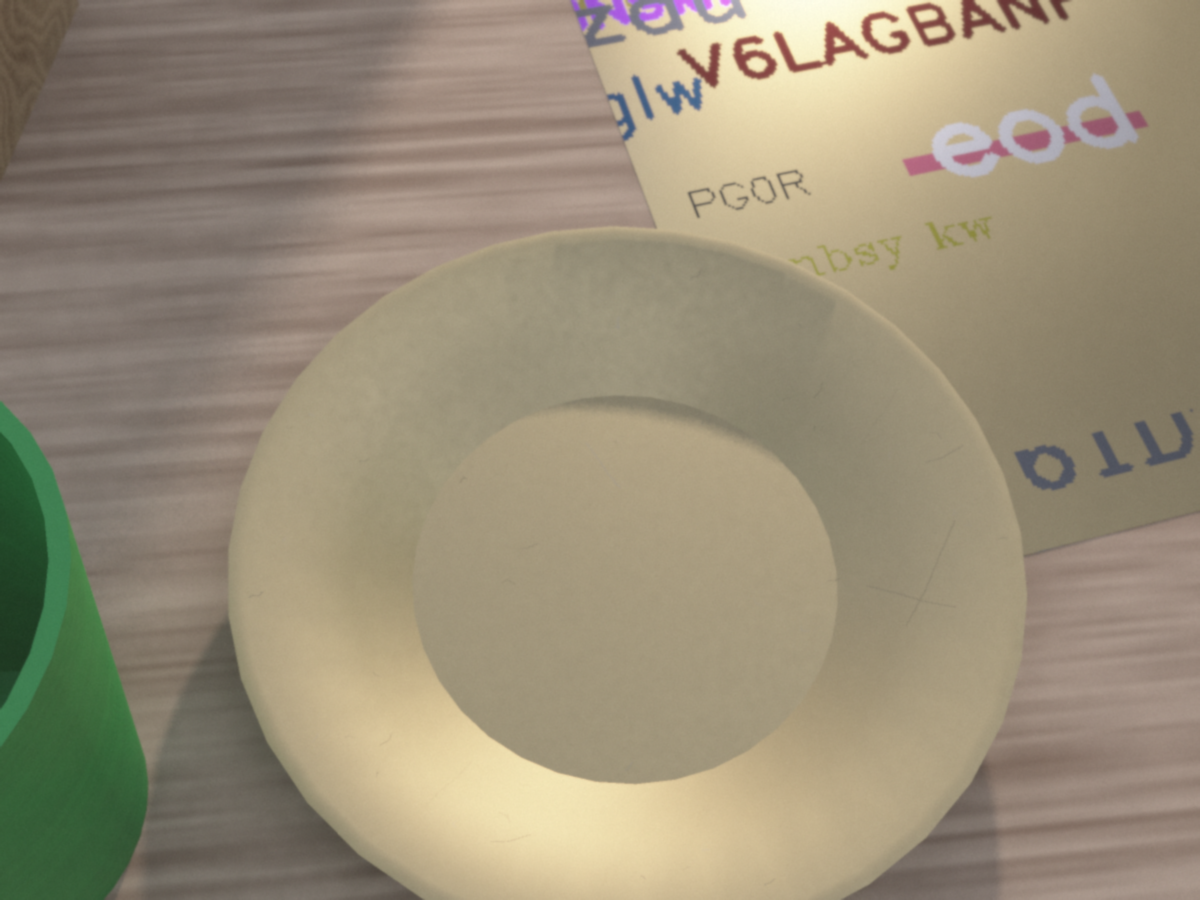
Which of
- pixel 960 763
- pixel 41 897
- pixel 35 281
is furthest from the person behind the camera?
pixel 35 281

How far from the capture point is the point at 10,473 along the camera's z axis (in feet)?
0.721

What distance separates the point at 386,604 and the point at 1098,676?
14.5 centimetres

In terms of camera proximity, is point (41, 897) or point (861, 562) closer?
point (41, 897)

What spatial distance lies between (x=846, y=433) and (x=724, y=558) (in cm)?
3.8

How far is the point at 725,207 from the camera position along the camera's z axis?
35.4 centimetres

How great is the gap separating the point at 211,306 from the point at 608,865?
15.9 cm

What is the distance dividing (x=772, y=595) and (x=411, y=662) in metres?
0.074

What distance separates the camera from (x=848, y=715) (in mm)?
282

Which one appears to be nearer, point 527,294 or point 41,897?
point 41,897

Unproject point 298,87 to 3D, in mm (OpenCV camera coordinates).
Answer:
(-76, -92, 370)

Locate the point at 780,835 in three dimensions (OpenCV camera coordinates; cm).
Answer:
(3.3, 7.0, 26.6)

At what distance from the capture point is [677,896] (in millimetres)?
257

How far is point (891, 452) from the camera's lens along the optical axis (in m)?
0.307

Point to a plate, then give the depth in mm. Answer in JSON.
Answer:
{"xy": [626, 578], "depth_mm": 301}

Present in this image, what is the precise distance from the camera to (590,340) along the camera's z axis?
1.058 feet

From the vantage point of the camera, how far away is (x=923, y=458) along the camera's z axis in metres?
0.303

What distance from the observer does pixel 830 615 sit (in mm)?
298
